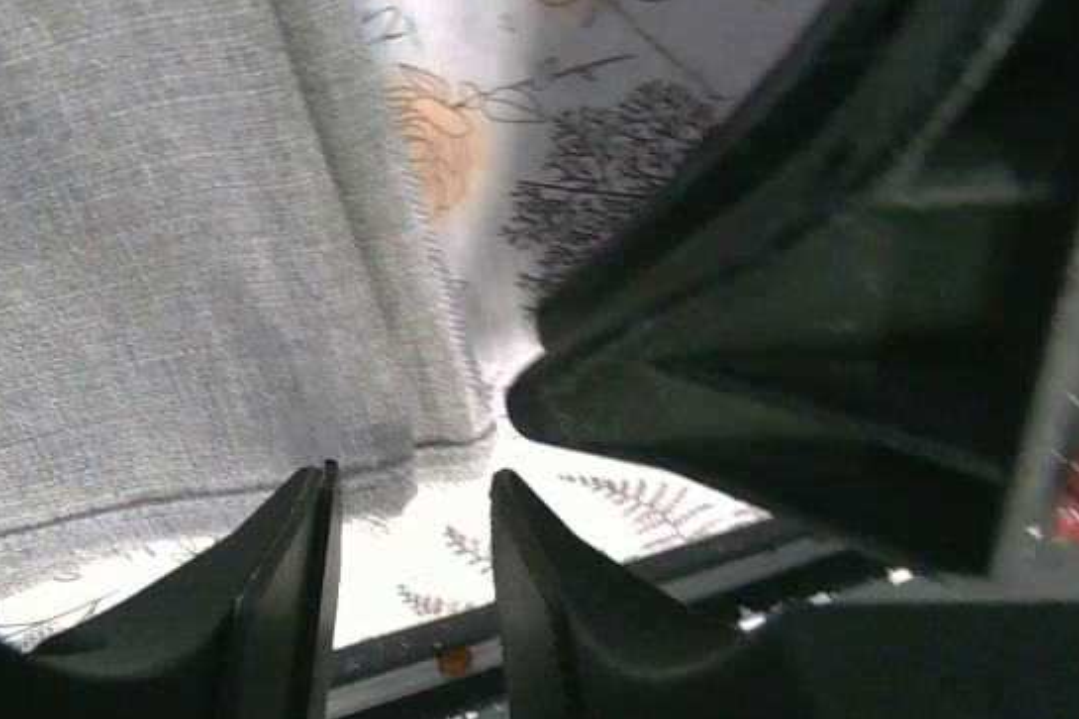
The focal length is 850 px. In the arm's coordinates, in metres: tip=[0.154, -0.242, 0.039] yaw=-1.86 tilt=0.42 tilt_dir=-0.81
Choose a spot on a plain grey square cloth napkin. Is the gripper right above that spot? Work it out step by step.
Plain grey square cloth napkin: at (12, 282)
Going straight down, the gripper lands at: (379, 388)
Offset right in the image ≈ -0.065 m
Offset up in the image ≈ 0.030 m
Image right, in the arm's axes = (cos(yaw), sin(yaw)) = (cos(-1.86), sin(-1.86)) = (-0.285, -0.958)
Image up, in the arm's axes = (-sin(yaw), cos(yaw)) = (0.958, -0.285)
Move = offset right × image right + offset up × image up = -0.065 × (-0.285, -0.958) + 0.030 × (0.958, -0.285) = (0.047, 0.054) m
New position = tip + move = (0.154, -0.242) + (0.047, 0.054) = (0.201, -0.188) m
Distance to move = √(0.047² + 0.054²) = 0.072 m
Lined up (within 0.02 m)? 0.072 ≥ 0.02, so no
